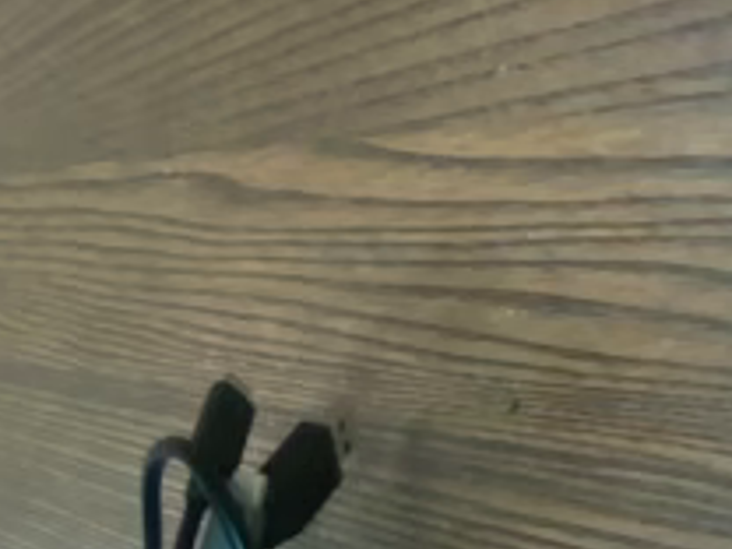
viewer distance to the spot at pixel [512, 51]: 26.9 cm
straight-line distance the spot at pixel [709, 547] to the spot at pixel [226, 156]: 18.3 cm
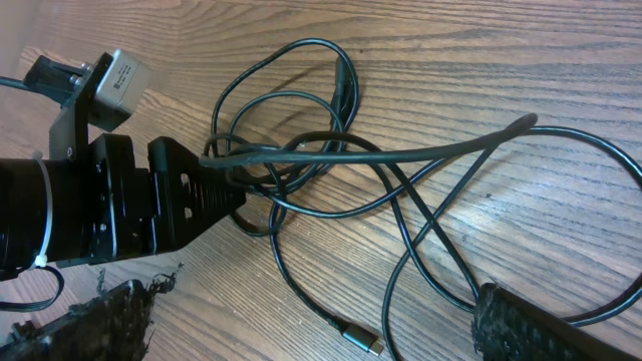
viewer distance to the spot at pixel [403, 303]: 22.2 cm
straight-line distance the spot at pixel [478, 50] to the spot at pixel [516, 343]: 20.7 cm
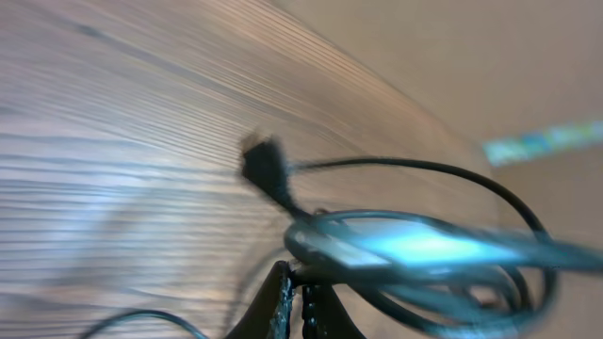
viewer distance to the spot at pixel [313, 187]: 39.6 cm
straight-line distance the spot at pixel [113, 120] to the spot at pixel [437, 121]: 63.8 cm
